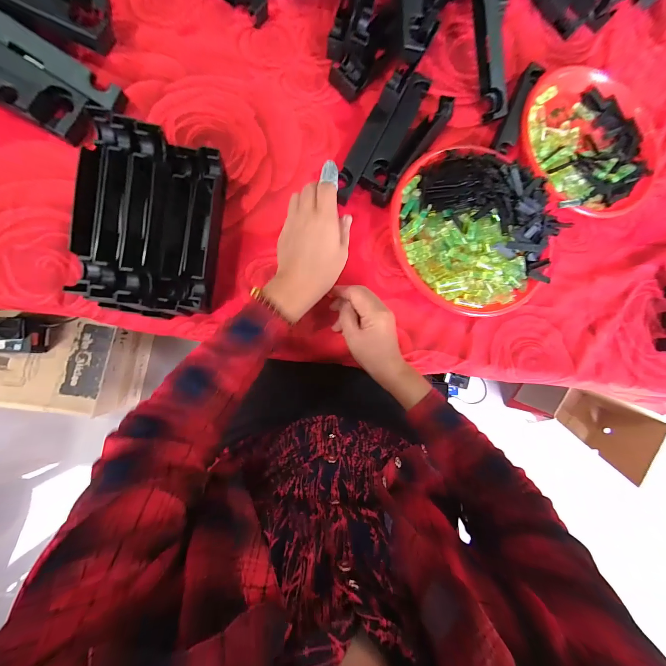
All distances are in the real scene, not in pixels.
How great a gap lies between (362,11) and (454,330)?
46.4 centimetres

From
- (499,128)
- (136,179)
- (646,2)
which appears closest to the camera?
(136,179)

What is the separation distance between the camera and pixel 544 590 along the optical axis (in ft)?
0.717

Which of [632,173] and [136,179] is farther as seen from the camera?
[632,173]

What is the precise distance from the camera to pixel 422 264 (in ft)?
1.408

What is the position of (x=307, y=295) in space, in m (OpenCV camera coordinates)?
(-0.028, -0.041, 0.326)

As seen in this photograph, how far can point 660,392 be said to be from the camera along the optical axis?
1.630 ft

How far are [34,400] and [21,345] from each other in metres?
0.127

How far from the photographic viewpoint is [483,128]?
1.570 ft

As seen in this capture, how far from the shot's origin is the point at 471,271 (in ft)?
1.403

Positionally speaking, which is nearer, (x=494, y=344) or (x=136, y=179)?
(x=136, y=179)

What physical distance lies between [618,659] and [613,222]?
0.596 m

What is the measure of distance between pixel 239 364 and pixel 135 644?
196 mm

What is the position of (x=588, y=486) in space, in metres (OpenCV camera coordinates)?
(0.864, 0.520, 1.001)

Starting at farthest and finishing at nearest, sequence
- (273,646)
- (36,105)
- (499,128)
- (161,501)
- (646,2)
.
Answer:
(646,2) → (499,128) → (36,105) → (161,501) → (273,646)

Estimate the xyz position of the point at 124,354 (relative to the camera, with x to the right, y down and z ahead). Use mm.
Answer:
(-499, 50, 706)

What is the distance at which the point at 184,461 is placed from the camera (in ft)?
0.854

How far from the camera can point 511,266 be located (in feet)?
1.407

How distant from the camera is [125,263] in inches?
12.25

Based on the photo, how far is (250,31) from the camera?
1.455ft

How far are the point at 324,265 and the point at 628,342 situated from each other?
0.536 metres

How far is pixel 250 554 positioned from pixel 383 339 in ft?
0.811

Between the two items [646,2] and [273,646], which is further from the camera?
[646,2]
